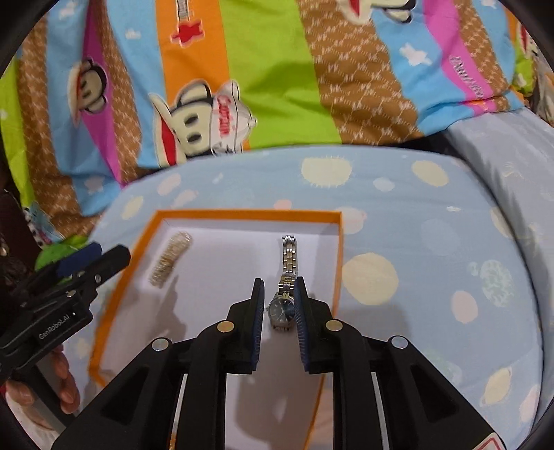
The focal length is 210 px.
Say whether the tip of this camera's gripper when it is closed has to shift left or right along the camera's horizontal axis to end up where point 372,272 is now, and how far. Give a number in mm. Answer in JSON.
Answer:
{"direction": "right", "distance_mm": 75}

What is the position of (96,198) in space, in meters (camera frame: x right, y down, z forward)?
(-0.504, -0.096, 0.430)

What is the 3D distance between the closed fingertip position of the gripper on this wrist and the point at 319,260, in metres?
0.060

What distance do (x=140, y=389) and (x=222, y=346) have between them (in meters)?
0.036

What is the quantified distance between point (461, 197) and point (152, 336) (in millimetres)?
364

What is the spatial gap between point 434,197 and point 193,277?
26.8 cm

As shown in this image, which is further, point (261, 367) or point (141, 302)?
point (141, 302)

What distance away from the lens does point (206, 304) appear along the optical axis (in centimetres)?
17.5

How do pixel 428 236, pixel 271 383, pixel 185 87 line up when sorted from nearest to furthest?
pixel 271 383 → pixel 428 236 → pixel 185 87

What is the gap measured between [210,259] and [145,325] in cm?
10.0

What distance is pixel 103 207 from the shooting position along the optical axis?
0.439 metres

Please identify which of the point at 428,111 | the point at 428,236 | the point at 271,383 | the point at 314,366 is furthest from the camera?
the point at 428,111

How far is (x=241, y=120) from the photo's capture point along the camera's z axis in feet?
1.129

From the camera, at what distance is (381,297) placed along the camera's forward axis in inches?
5.80

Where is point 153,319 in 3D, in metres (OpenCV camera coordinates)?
(-0.124, 0.086, 0.175)

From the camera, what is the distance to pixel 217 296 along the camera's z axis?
7.02 inches

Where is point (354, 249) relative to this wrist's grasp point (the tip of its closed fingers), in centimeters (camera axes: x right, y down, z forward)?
(6.5, -2.2, 4.9)

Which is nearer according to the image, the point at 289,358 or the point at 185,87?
the point at 289,358

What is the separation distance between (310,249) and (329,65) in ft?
1.013

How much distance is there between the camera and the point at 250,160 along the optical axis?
29.5 cm

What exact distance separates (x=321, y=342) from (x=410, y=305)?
4.26 inches

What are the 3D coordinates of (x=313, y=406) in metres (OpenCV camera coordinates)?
(0.024, 0.118, 0.109)

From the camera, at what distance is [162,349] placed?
0.060 metres

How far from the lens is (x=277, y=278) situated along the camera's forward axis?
176 mm

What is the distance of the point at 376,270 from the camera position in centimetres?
16.2

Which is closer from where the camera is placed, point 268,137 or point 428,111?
point 428,111

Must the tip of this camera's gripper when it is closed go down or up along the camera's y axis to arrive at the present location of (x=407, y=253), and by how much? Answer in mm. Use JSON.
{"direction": "up", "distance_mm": 19}
